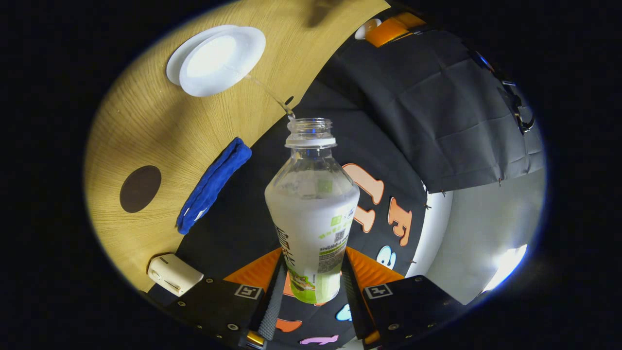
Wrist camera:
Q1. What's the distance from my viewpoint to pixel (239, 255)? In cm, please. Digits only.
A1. 33.5

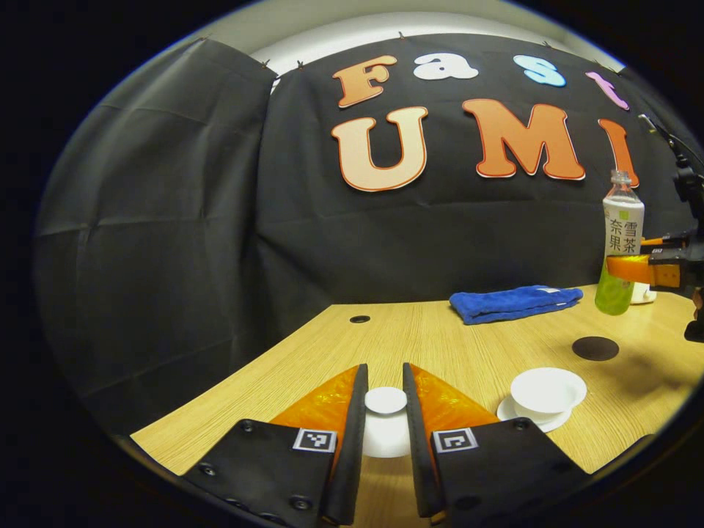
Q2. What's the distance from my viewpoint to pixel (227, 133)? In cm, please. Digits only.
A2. 61.3

